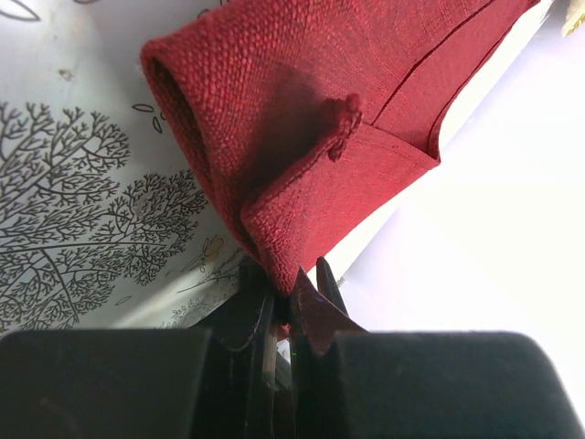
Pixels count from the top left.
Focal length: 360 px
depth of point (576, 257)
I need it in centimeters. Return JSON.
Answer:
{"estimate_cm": 54.9}
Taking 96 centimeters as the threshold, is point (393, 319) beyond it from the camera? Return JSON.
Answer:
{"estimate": false}
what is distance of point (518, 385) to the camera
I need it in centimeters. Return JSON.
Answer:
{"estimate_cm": 3.0}
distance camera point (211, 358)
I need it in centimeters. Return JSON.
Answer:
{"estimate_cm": 3.9}
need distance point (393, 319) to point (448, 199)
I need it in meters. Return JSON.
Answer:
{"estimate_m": 0.267}
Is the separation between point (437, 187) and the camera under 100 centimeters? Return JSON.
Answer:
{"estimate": true}
